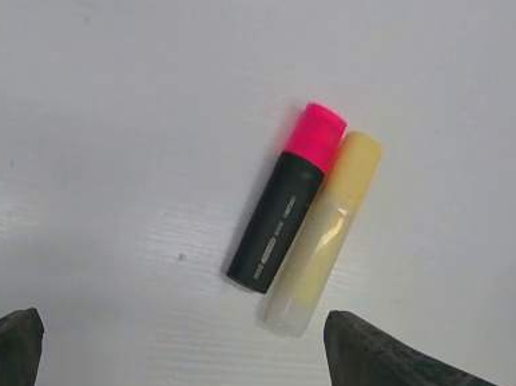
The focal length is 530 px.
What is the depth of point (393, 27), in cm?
31.1
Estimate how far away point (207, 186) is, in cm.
27.0
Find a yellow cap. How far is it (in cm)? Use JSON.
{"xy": [346, 184], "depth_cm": 28.1}
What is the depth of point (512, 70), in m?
0.346
